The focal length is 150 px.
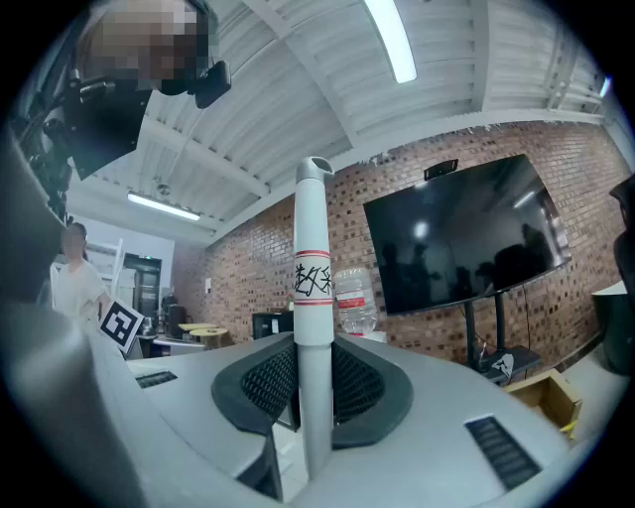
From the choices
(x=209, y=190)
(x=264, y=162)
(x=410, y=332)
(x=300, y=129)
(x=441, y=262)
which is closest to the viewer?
(x=441, y=262)

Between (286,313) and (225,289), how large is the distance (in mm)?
1873

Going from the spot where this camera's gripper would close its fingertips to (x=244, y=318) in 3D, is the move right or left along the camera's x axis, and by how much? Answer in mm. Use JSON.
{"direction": "left", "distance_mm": 1095}

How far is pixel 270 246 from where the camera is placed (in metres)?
1.986

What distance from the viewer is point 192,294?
336.0 cm

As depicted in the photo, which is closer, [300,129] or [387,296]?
[387,296]

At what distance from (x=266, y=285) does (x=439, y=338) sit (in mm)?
1916

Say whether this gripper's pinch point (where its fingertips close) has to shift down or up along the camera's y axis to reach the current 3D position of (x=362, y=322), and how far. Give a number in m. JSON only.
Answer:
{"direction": "down", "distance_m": 0.375}

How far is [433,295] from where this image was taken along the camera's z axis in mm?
678

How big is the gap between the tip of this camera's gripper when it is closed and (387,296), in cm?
83.2

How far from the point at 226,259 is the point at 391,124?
11.036ft

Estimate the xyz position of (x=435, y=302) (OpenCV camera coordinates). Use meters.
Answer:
(0.624, 0.249, 0.665)

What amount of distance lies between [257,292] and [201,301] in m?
2.222

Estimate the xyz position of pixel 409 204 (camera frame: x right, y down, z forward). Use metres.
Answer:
(0.560, -0.312, 0.816)

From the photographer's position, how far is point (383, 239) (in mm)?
875

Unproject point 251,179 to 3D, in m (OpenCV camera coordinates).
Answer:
(-1.031, -1.184, 2.066)

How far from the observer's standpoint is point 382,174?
1.366 meters

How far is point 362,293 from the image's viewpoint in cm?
92.8

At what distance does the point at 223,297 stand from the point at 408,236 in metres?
2.897

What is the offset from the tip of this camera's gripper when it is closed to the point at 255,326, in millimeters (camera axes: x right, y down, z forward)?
(-576, 612, 1154)

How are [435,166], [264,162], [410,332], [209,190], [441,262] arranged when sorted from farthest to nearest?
[209,190], [264,162], [410,332], [435,166], [441,262]

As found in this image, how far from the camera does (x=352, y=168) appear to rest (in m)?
1.557

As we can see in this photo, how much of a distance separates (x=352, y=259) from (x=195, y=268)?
13.974ft

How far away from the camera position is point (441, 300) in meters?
0.650

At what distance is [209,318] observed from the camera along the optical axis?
2622 millimetres

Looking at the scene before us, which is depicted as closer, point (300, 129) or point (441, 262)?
point (441, 262)

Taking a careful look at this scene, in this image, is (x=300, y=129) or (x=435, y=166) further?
(x=300, y=129)
